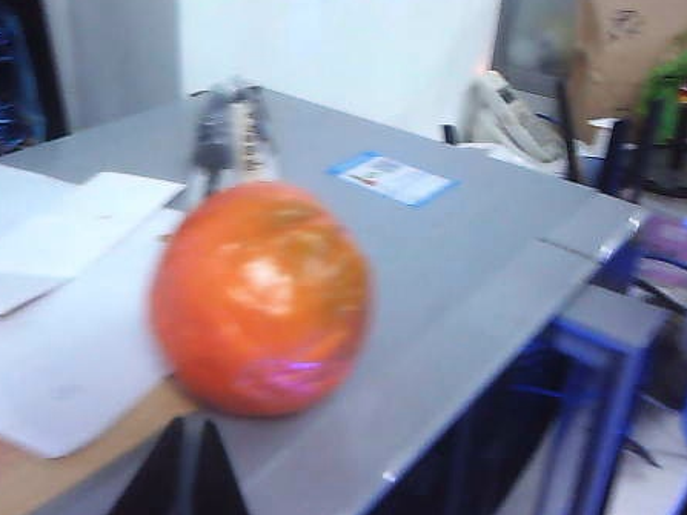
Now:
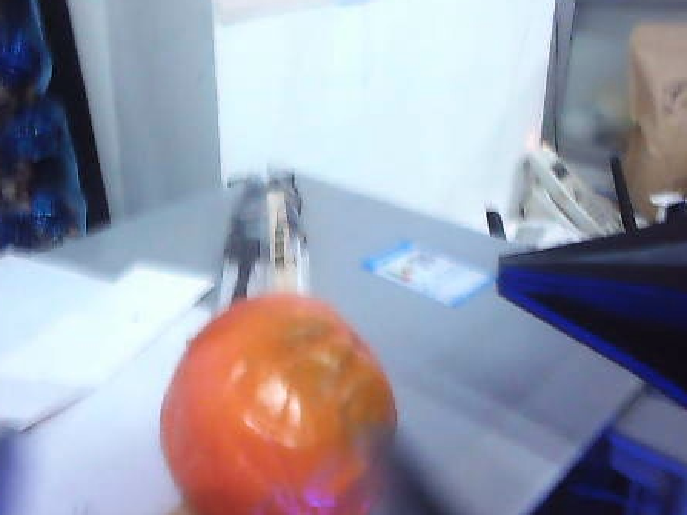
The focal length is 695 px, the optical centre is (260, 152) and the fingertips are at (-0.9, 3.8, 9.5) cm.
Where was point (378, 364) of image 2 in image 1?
[360, 244]
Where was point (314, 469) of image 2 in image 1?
[301, 335]
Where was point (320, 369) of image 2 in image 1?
[307, 247]
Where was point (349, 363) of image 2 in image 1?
[335, 242]
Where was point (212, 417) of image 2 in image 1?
[201, 291]
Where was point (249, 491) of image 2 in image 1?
[238, 356]
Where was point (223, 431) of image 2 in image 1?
[213, 303]
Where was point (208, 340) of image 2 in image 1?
[192, 225]
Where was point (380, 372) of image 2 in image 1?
[362, 251]
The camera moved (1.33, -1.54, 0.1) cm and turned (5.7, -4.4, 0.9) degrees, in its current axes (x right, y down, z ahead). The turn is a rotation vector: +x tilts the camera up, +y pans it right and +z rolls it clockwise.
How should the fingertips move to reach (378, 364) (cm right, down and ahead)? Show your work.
Match in image 1: (360, 244)
Lens distortion: small
Corrected for the turn = (360, 244) rotated by (-5.7, 4.4, -0.9) degrees = (420, 315)
Parallax in y = 315 - 364 = -49 px
Pixels from centre = 315 - 152 = 163 px
Depth = (focal length * move down - pixels from centre * move ahead) / parallax = (695 * (-1.54) - 163 * 0.1) / (-49) = (-1070.3 - 16.3) / (-49) = -1086.6 / (-49) = 22.2 cm
Right of the camera = (x - centre x) * depth / focal length = (378 - 260) * 22.2 / 695 = 3.8 cm
Down from the camera = (y - centre y) * depth / focal length = (364 - 152) * 22.2 / 695 = 6.8 cm
From the fingertips = (right, down, depth) - fingertips = (3.8, 6.8, 22.2) - (-0.9, 3.8, 9.5) = (4.7, 3.0, 12.7) cm
Between the fingers? no
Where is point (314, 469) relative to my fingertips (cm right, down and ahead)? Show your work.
Match in image 1: (301, 335)
Lens distortion: small
Corrected for the turn = (301, 335) rotated by (-5.7, 4.4, -0.9) degrees = (361, 412)
Parallax in y = 412 - 469 = -57 px
Pixels from centre = 412 - 152 = 260 px
Depth = (focal length * move down - pixels from centre * move ahead) / parallax = (695 * (-1.54) - 260 * 0.1) / (-57) = (-1070.3 - 26) / (-57) = -1096.3 / (-57) = 19.2 cm
Right of the camera = (x - centre x) * depth / focal length = (314 - 260) * 19.2 / 695 = 1.5 cm
Down from the camera = (y - centre y) * depth / focal length = (469 - 152) * 19.2 / 695 = 8.8 cm
From the fingertips = (right, down, depth) - fingertips = (1.5, 8.8, 19.2) - (-0.9, 3.8, 9.5) = (2.4, 5.0, 9.7) cm
Between the fingers? no
